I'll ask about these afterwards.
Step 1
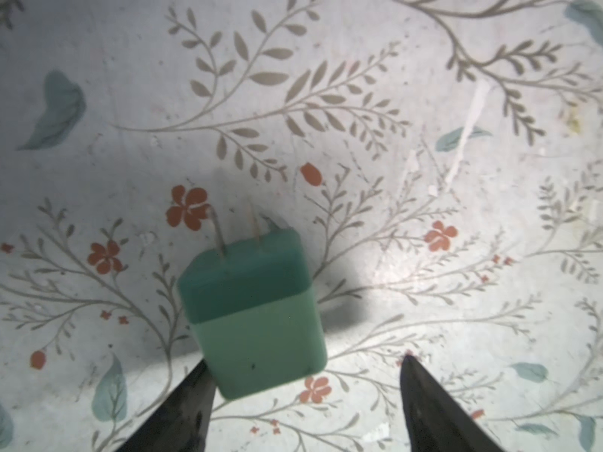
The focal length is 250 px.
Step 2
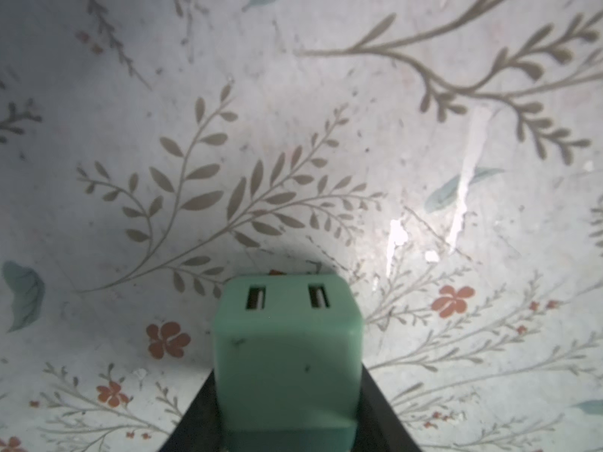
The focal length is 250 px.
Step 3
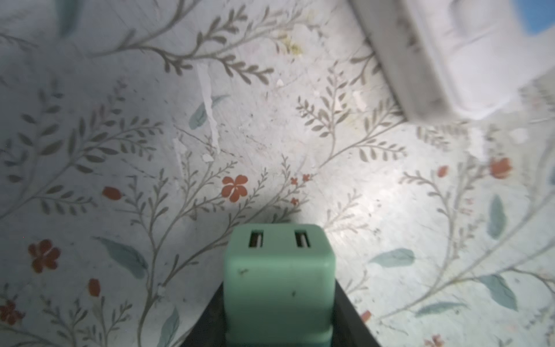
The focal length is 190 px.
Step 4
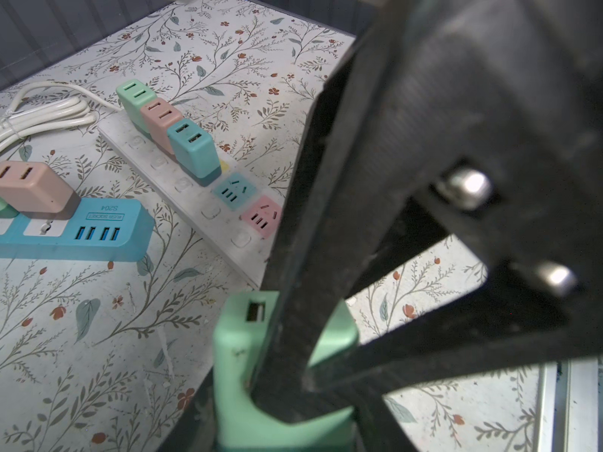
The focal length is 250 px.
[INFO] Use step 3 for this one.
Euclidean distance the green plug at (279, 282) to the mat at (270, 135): 6.3 cm
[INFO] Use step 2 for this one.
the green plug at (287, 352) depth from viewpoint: 6.6 cm
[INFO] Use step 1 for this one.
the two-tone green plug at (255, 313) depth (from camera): 8.0 cm
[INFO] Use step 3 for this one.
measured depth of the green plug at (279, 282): 6.7 cm
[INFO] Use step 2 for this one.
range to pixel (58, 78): 6.3 cm
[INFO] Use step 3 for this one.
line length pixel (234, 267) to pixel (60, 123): 11.1 cm
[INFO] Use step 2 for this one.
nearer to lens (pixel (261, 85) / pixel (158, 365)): Pixel (261, 85)
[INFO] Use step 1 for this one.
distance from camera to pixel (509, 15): 9.4 cm
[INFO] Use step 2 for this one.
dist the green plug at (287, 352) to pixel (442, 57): 8.3 cm
